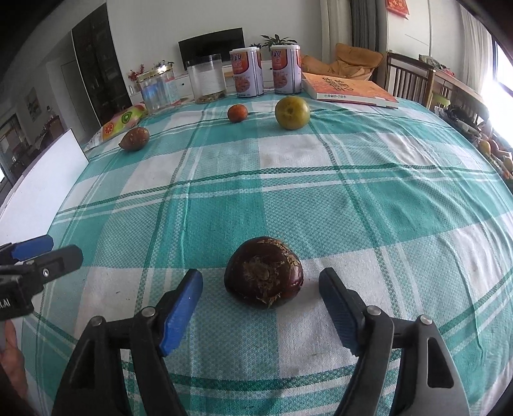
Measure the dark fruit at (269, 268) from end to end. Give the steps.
Physical size ≈ 3.8 cm
Endpoints: (243, 301), (287, 246)
Apparent size = sqrt((287 - 243)^2 + (301 - 246)^2) = 70 px
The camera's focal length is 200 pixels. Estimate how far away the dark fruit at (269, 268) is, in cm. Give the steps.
Depth = focal length * physical size / apparent size = 200 * 3.8 / 70 = 10.9 cm
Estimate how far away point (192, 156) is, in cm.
23.0
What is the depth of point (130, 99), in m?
2.065
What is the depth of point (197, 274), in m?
0.109
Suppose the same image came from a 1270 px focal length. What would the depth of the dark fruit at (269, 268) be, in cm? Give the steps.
Depth = focal length * physical size / apparent size = 1270 * 3.8 / 70 = 68.9 cm
